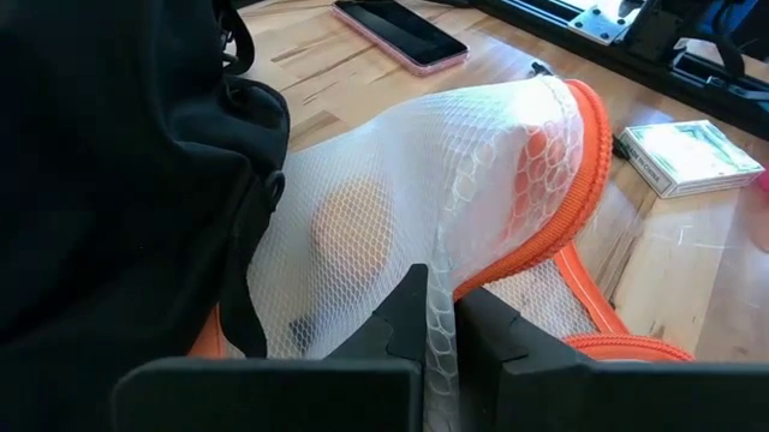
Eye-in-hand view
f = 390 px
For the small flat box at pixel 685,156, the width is 0.098 meters.
